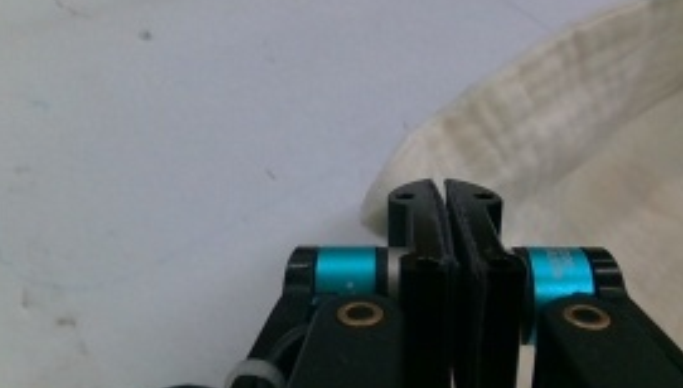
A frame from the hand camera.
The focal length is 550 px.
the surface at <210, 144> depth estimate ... 22.2 cm.
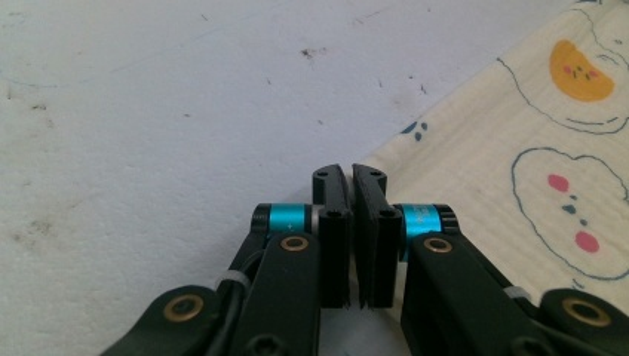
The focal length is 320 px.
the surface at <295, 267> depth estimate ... 6.3 cm.
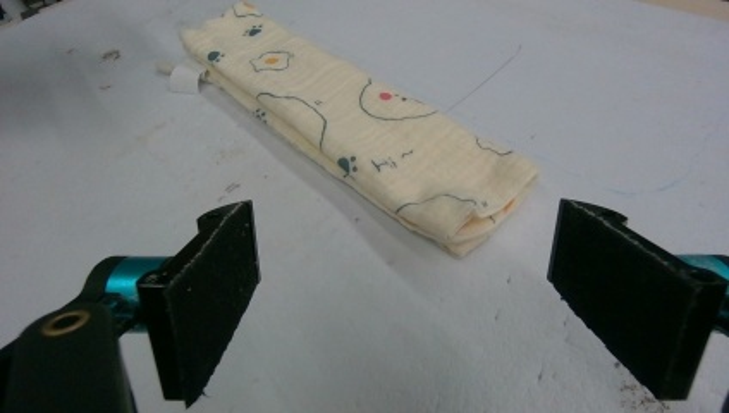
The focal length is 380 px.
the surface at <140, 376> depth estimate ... 16.5 cm.
